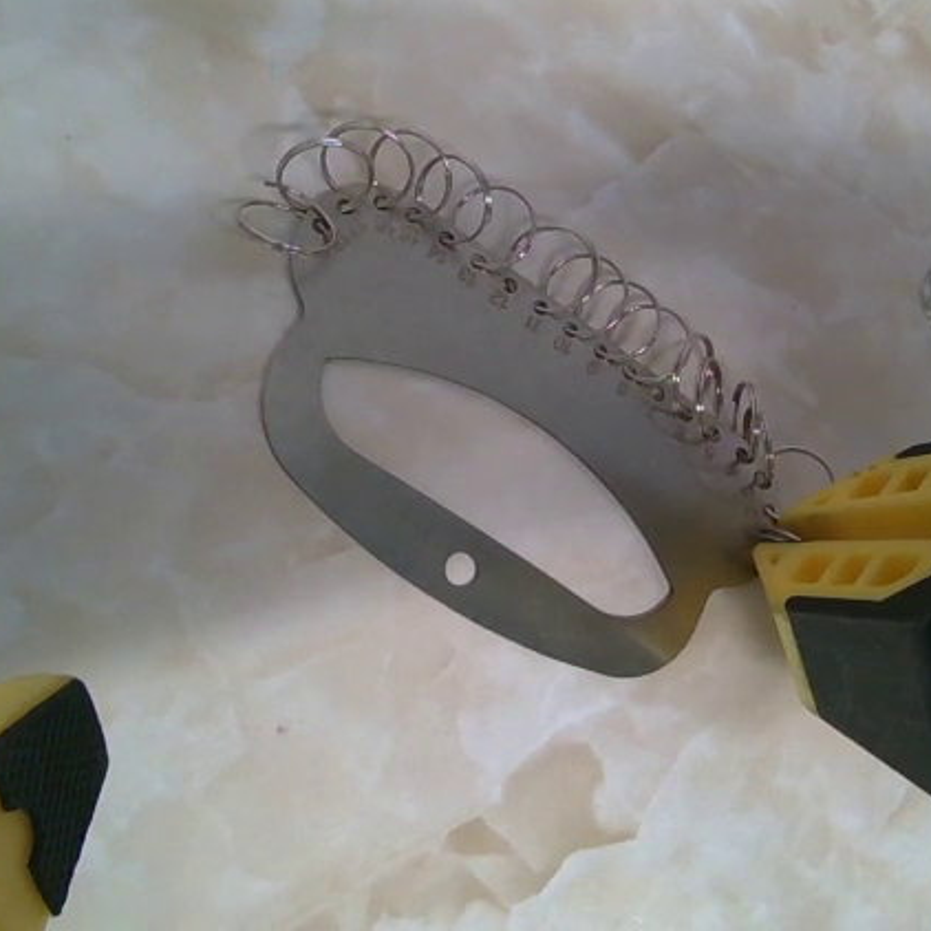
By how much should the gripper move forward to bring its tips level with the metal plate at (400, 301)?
about 13.6 cm
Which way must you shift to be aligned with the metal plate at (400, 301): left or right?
left
